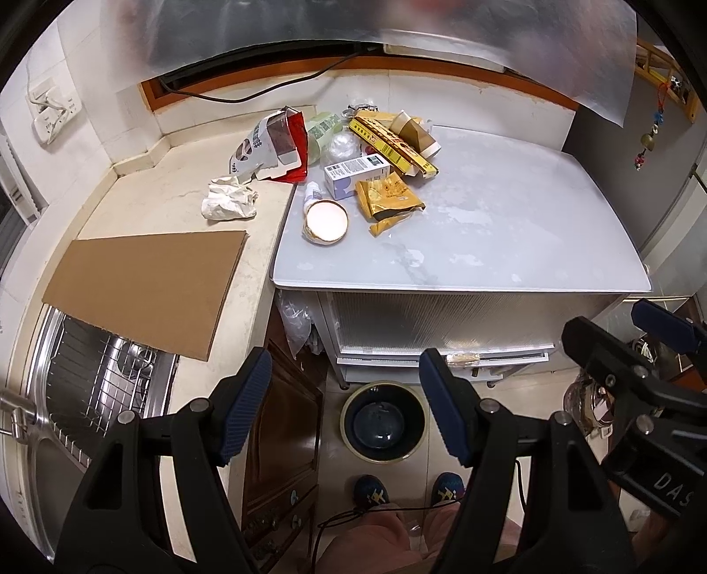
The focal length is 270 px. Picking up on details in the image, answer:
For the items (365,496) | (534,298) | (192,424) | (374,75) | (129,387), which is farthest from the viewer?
(365,496)

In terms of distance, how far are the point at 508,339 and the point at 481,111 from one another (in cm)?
46.3

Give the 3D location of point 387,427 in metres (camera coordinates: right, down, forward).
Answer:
(0.133, 0.482, 0.812)

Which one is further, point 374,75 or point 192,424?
point 374,75

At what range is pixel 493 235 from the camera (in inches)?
12.24

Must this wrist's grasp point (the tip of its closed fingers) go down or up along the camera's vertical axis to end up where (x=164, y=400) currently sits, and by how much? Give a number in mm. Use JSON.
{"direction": "down", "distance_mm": 82}

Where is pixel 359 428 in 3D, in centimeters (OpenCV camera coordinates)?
(4.0, 47.9, 80.9)

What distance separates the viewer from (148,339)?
24.1cm

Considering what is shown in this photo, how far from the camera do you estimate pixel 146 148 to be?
0.450 metres

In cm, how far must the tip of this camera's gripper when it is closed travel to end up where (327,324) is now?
30.0

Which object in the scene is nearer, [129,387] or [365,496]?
[129,387]

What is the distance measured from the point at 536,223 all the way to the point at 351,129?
0.304 metres

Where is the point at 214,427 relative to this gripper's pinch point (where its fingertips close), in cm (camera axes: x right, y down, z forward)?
(-3.9, 0.9, -6.4)

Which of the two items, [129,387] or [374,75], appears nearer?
[129,387]

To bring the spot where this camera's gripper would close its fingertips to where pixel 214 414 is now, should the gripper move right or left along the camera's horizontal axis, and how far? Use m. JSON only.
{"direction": "left", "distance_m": 0.041}

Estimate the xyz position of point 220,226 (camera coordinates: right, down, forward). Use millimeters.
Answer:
(-172, -75, 339)

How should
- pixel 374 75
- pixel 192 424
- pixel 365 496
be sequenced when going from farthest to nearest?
pixel 365 496
pixel 374 75
pixel 192 424

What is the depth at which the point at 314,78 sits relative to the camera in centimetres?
41.2

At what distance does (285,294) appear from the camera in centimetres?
34.3

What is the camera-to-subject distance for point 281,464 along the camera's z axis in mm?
374

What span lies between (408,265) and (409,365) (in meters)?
0.330

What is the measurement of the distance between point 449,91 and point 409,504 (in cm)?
116.7

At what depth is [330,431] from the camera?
84.6 cm

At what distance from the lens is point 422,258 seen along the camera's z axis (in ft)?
0.965

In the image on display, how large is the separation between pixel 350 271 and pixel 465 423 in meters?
0.226

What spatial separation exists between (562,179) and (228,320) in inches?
23.97

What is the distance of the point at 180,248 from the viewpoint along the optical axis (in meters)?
0.311
